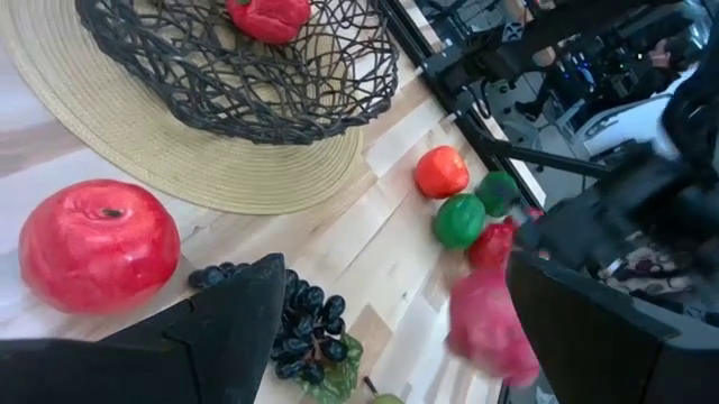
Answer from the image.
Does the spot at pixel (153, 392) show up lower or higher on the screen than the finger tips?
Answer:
lower
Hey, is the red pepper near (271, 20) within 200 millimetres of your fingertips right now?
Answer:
no
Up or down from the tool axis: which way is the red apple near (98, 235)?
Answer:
down
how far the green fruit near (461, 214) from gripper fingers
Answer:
about 405 millimetres
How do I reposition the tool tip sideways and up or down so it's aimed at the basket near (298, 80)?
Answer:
93 millimetres left, then 49 millimetres up
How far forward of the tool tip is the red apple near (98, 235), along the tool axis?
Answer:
about 81 millimetres
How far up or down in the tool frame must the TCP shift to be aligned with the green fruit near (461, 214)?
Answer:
124 millimetres down
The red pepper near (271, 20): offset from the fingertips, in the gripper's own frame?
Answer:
109 millimetres left, then 110 millimetres up, then 333 millimetres forward
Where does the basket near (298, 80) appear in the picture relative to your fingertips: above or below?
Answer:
above
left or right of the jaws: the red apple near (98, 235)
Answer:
left
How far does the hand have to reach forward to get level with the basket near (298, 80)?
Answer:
about 389 millimetres
